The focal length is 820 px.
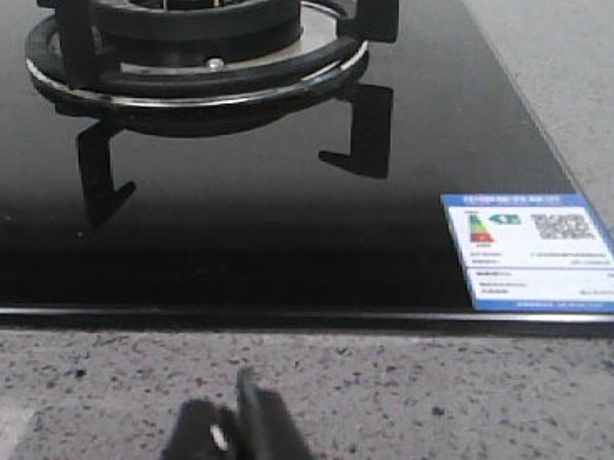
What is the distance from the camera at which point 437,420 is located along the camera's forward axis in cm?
20.2

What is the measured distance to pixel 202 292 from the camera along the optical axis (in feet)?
0.780

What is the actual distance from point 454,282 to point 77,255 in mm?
115

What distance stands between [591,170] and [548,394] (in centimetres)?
13.3

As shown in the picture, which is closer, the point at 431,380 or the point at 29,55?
the point at 431,380

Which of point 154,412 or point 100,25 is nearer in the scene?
point 154,412

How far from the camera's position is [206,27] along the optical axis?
1.226ft

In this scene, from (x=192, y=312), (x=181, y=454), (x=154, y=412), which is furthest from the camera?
(x=192, y=312)

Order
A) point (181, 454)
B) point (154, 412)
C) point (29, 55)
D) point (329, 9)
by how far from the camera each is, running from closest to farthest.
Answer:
point (181, 454)
point (154, 412)
point (29, 55)
point (329, 9)

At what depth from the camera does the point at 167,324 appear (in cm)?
22.9

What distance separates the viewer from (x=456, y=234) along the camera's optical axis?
0.873 feet

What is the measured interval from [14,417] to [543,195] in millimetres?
185

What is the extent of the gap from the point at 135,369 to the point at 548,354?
10.9 centimetres

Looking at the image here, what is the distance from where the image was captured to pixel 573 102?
0.380 metres

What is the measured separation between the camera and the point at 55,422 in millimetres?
197

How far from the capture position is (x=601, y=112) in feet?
1.214

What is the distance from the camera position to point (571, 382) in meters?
0.216

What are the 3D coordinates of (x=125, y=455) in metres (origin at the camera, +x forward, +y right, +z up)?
(0.188, -0.042, -0.053)

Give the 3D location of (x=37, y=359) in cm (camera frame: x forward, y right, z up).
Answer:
(21.7, -7.3, -3.5)

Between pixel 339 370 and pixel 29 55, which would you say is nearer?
pixel 339 370

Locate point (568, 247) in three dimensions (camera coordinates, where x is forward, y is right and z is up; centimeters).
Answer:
(25.9, 7.8, -0.5)

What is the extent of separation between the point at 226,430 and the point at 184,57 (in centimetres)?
30.2
